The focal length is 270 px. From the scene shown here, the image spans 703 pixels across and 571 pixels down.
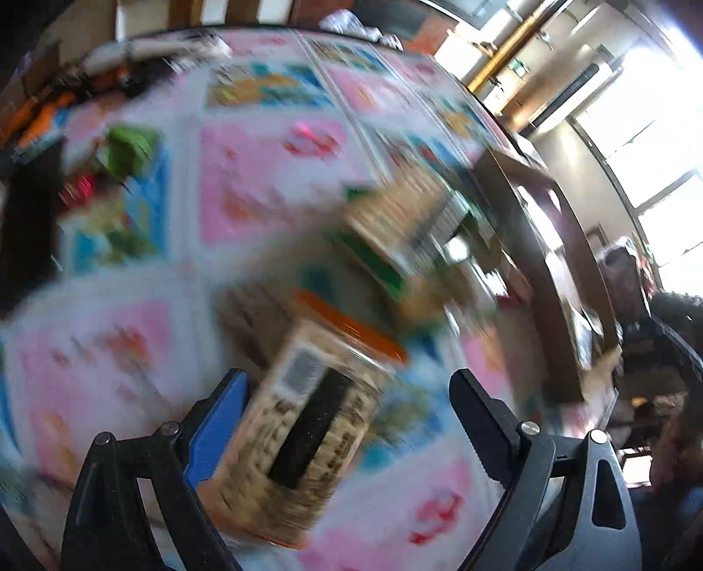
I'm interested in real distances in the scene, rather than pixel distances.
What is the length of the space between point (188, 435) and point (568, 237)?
0.499 m

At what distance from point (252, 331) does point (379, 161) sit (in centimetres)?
17.6

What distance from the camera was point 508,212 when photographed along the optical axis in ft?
0.804

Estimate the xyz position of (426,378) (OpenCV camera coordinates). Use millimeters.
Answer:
(48, 52, 160)

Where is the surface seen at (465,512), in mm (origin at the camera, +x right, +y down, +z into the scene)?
(83, 156, 134)

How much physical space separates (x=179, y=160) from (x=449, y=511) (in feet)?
1.017

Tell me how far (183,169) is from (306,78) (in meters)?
0.199

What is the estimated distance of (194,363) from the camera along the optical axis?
0.116m

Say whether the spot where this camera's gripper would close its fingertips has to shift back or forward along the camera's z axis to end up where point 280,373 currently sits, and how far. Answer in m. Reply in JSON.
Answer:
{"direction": "back", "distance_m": 0.023}

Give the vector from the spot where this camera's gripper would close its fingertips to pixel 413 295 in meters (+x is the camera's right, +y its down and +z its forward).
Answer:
(0.035, -0.035, 0.015)

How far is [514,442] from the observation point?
0.198 ft

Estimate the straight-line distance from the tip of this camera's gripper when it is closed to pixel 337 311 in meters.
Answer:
0.036

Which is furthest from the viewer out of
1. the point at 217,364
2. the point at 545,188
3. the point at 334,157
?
the point at 545,188

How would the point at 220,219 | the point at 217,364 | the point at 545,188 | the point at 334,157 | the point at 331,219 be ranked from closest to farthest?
the point at 217,364
the point at 220,219
the point at 331,219
the point at 334,157
the point at 545,188

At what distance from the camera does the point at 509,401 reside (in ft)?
0.591

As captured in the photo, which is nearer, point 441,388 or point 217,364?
point 217,364

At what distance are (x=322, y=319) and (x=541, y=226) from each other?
0.276 meters

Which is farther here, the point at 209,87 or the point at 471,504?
the point at 209,87

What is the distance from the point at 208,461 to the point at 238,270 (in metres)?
0.102

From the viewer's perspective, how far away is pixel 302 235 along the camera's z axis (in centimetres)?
16.3

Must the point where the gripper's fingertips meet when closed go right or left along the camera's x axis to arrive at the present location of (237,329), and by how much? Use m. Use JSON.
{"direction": "left", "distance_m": 0.058}

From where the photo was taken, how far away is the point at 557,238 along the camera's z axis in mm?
254

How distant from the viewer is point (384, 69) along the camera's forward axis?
32.7cm

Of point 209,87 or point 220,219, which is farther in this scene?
point 209,87

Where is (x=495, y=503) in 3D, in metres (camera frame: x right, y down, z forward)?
(0.116, 0.166, 0.144)

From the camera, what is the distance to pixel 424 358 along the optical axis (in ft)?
0.538

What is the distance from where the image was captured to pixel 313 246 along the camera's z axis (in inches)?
6.42
